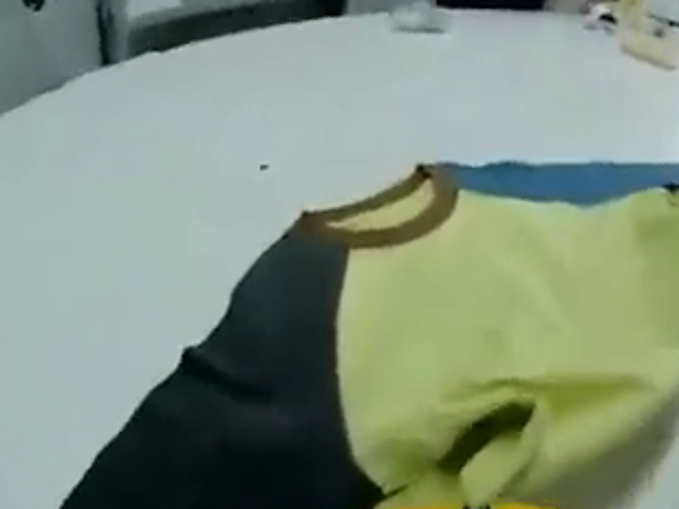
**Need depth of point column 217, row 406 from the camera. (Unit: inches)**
About 8.7 inches

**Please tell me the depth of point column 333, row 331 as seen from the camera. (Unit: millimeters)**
About 258 millimeters

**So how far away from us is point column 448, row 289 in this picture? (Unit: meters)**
About 0.282 meters

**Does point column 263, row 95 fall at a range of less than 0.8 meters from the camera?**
Yes

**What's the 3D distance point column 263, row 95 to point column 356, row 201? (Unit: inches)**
About 11.2 inches

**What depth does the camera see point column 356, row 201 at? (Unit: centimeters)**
About 36.9 centimeters

